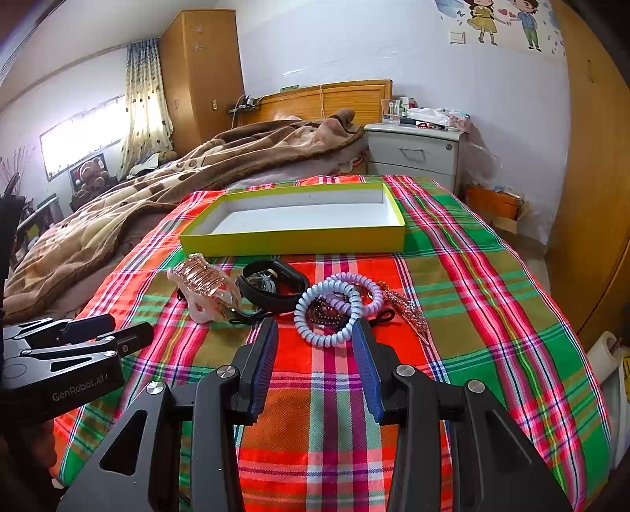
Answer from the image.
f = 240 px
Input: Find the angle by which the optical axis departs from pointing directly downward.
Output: ~56 degrees
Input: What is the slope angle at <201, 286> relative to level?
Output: ~11 degrees
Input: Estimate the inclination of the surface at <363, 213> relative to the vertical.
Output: ~89 degrees
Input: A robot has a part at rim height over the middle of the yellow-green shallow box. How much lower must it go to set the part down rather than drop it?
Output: ~2.9 cm
